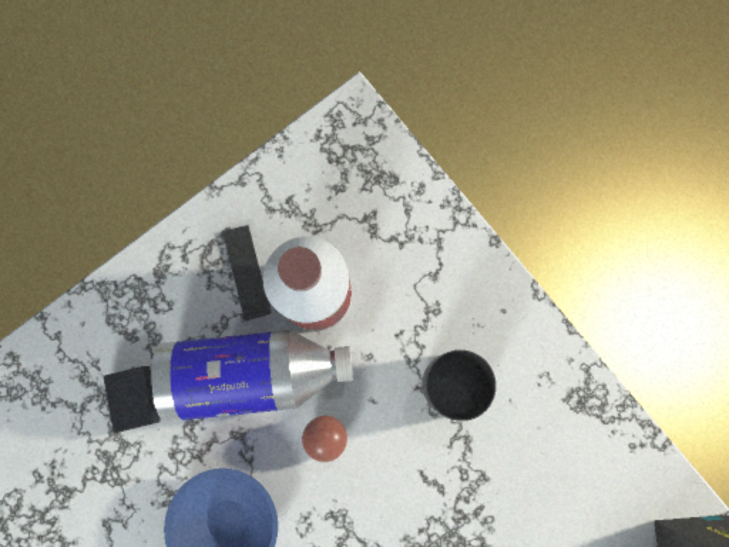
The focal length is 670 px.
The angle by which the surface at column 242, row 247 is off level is 0 degrees.
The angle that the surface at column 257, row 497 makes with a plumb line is 45 degrees.
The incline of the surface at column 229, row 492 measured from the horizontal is 37 degrees.
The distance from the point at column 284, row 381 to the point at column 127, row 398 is 0.152 m.
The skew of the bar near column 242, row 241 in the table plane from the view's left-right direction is 74 degrees.
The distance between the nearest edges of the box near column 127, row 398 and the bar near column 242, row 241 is 0.096 m.
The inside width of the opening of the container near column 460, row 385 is 0.056 m.
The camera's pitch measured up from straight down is 9 degrees.
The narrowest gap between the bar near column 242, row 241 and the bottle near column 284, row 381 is 0.024 m.
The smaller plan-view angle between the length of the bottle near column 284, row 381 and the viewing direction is 86 degrees.
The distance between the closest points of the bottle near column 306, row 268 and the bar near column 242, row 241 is 0.012 m.
